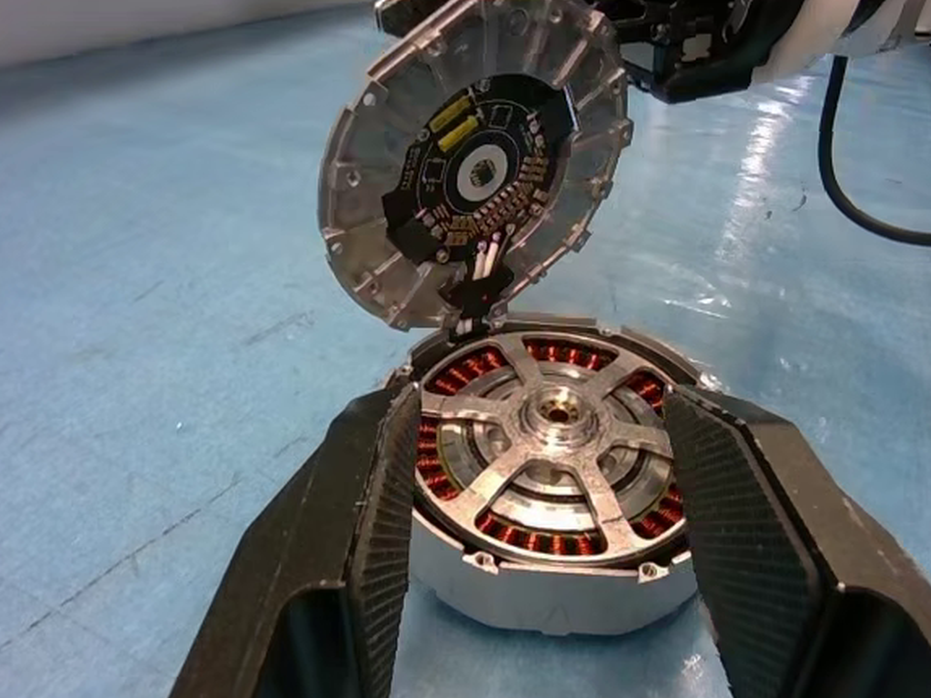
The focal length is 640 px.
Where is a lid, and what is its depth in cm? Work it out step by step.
Location: (472, 159)
Edges: (336, 276), (613, 38)
Apparent size = √((613 - 336)² + (276 - 38)²) = 365 px
Physical size ≈ 8.2 cm
Distance from the camera = focal length · physical size / apparent size = 640 · 8.2 / 365 = 14.4 cm
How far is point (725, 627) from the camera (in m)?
0.08
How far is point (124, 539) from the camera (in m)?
0.17
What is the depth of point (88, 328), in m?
0.23
